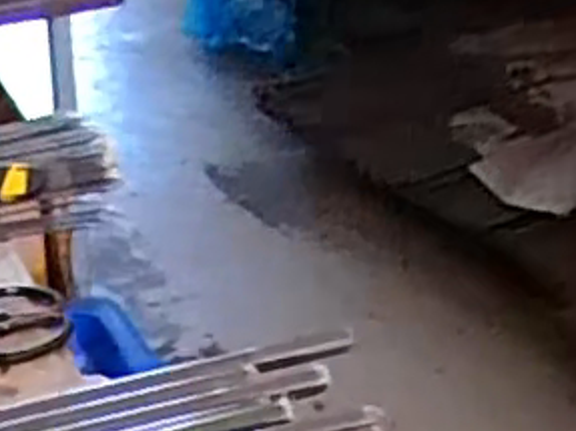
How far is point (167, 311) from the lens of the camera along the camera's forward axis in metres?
2.305

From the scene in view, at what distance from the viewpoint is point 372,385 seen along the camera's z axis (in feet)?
6.612

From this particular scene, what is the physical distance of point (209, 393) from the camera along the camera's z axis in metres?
0.786

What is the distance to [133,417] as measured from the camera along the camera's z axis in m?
0.756

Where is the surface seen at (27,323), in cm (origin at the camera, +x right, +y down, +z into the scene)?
(-19.9, 8.3, 87.7)

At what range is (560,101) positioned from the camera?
2033mm

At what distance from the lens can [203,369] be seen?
820 millimetres

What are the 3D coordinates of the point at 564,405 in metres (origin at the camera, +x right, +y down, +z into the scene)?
(0.461, 0.325, 2.069)

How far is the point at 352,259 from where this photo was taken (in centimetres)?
251.1

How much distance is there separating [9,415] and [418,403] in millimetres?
1317

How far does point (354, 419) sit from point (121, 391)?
161 millimetres

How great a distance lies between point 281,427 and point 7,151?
0.505 m

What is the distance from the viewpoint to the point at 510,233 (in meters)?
2.401

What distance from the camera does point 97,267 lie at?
2.517 metres

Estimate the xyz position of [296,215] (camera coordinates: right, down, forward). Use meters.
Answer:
(0.015, 0.001, 2.599)
